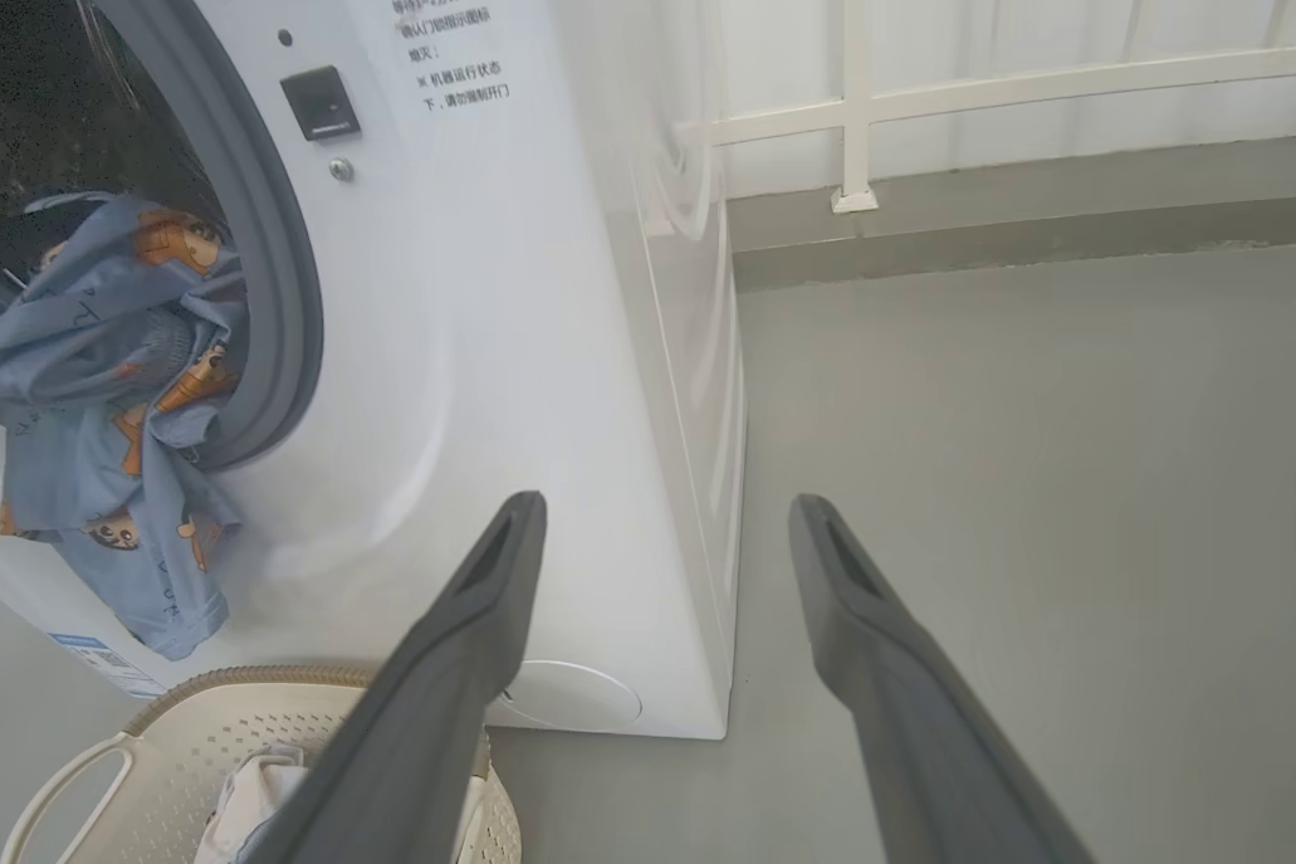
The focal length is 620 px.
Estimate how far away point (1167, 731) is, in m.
0.414
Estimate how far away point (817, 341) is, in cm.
89.9
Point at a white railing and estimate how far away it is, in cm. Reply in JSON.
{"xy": [850, 83], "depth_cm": 93.4}
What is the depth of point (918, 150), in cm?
103.8
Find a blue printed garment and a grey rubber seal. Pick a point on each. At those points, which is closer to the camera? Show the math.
Blue printed garment: at (103, 385), depth ≈ 31.6 cm
Grey rubber seal: at (284, 284), depth ≈ 26.6 cm
Depths: 26.6 < 31.6
Closer: grey rubber seal
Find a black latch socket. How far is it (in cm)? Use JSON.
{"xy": [321, 103], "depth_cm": 21.5}
